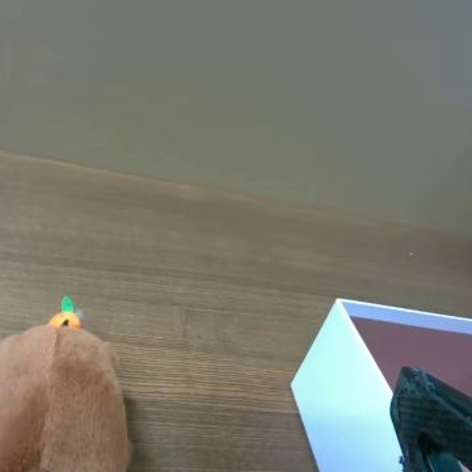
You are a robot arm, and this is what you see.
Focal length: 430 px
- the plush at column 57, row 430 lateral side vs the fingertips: Left.
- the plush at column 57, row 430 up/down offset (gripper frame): 8 cm down.
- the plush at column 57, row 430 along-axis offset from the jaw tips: 6 cm.
